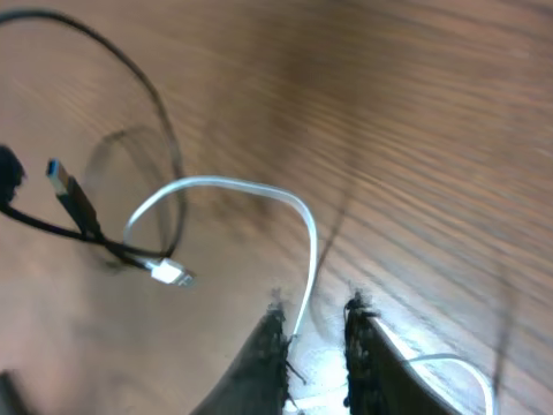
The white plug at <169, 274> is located 11.4 inches from the end effector's fingertips.
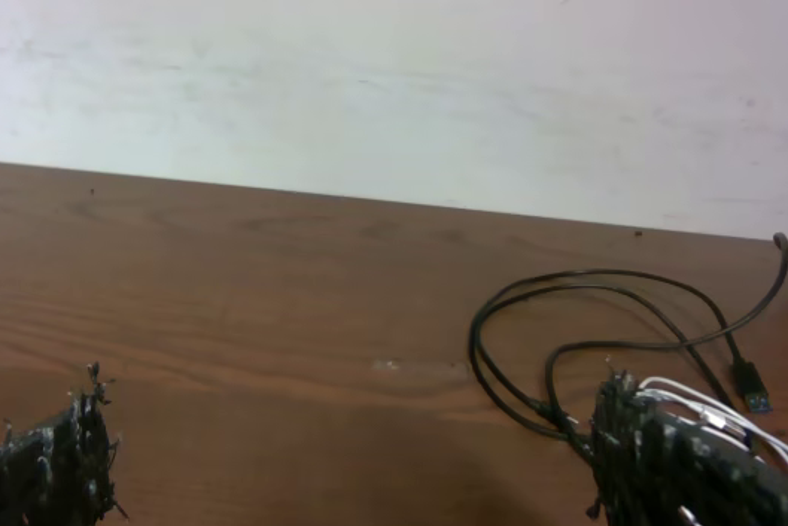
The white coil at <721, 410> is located 14.3 inches from the end effector's fingertips.
